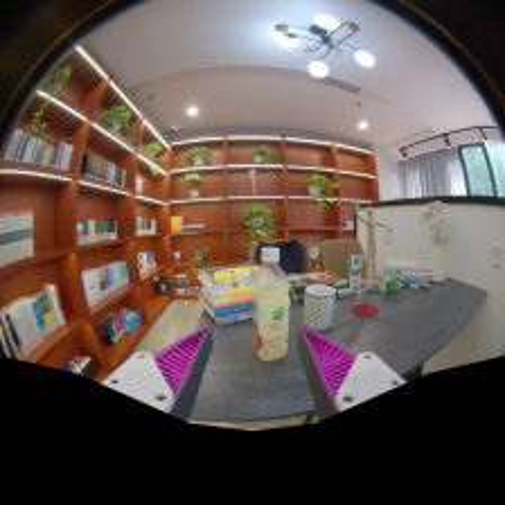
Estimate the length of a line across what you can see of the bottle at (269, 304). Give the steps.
Physical size ≈ 5.9 cm
Edges: (255, 304), (289, 304)
Size in the image = 289 − 255 = 34 px
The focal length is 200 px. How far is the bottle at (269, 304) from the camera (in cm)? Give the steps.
Distance from the camera = focal length × physical size ÷ size in the image = 200 × 5.9 ÷ 34 = 34.7 cm
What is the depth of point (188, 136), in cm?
238.2
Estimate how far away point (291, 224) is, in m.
2.83
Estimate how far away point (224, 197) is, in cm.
250.8
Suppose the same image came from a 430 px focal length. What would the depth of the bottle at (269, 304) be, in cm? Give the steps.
Distance from the camera = focal length × physical size ÷ size in the image = 430 × 5.9 ÷ 34 = 74.6 cm
